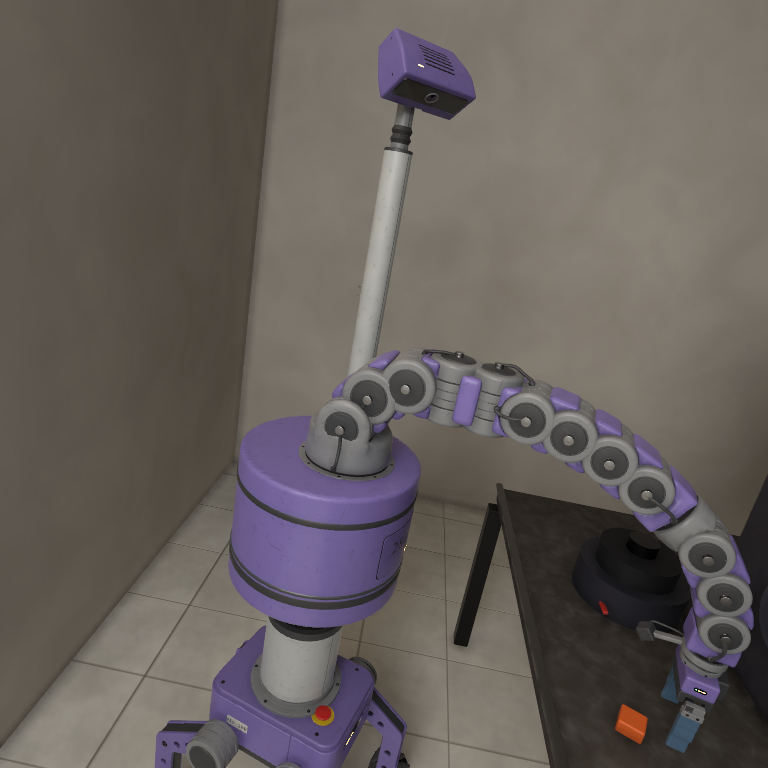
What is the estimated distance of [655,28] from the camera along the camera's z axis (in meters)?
2.139

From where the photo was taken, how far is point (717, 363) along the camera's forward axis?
2.505 metres

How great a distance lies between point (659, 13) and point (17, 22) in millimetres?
2213

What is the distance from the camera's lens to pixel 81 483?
1475 millimetres

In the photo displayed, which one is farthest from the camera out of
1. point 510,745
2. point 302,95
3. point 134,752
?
point 302,95

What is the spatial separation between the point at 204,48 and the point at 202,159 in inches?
12.61

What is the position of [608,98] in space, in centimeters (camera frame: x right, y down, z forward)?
(91.1, -115.9, 222.6)

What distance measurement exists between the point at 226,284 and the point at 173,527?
101.0 centimetres

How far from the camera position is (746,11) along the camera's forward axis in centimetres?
209.5

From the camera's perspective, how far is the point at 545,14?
215.9 cm

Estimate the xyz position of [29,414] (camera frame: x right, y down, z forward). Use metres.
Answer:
(-0.784, 0.067, 1.213)

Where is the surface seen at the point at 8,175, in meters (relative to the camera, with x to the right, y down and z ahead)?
(-0.701, -0.389, 1.024)

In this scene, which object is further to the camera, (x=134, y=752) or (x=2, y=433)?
(x=134, y=752)

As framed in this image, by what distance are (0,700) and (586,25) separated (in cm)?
288.8

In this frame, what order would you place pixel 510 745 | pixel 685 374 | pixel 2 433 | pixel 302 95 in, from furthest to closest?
pixel 685 374
pixel 302 95
pixel 510 745
pixel 2 433

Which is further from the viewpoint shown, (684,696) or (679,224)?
(679,224)

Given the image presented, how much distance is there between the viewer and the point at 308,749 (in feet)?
3.547

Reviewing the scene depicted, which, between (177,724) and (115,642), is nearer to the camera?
(177,724)

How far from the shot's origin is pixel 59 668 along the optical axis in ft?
5.076

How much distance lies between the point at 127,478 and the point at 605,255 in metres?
2.094

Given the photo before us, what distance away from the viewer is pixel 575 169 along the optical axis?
231.7 cm

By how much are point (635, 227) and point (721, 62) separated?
26.34 inches

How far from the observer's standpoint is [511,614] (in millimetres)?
2127
